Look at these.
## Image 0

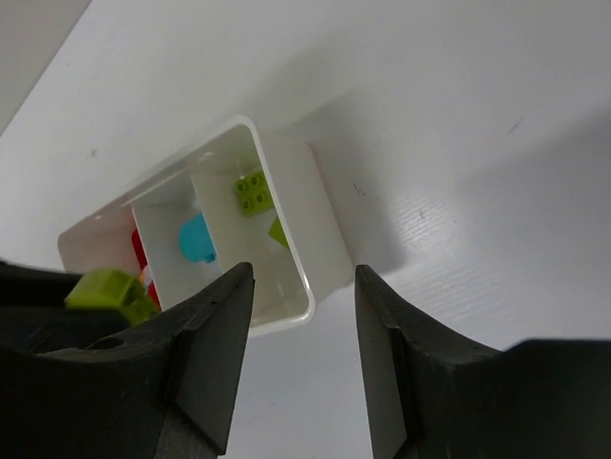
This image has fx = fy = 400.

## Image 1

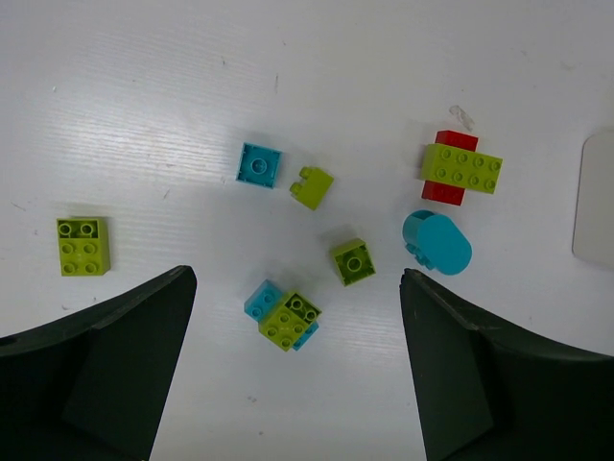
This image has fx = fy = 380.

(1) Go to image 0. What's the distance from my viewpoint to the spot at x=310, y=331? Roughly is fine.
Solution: 14 inches
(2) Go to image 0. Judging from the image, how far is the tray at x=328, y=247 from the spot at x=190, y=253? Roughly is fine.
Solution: 6 inches
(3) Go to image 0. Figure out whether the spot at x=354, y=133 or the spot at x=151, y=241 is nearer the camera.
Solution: the spot at x=354, y=133
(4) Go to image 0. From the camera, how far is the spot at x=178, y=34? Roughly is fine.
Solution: 16 inches
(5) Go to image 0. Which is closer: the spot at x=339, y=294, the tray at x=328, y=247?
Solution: the tray at x=328, y=247
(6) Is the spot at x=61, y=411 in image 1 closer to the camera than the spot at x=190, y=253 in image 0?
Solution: yes
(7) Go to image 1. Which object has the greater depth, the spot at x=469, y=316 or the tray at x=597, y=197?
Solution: the tray at x=597, y=197
